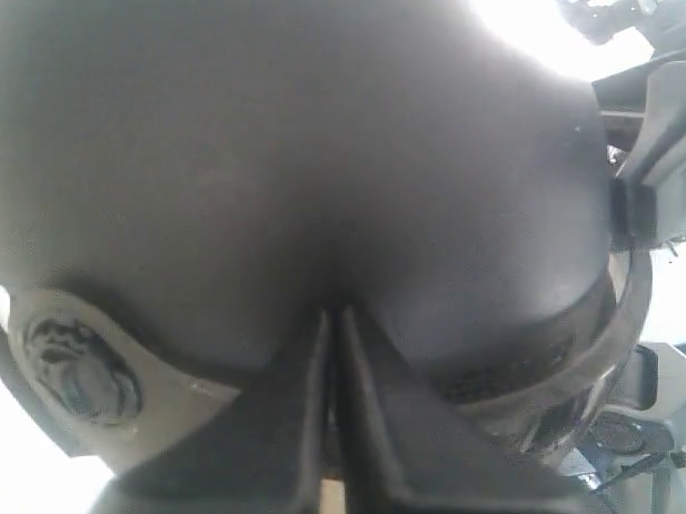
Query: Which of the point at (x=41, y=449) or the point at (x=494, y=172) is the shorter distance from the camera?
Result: the point at (x=494, y=172)
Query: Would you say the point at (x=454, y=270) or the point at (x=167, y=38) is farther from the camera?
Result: the point at (x=454, y=270)
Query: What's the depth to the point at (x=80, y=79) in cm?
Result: around 10.4 cm
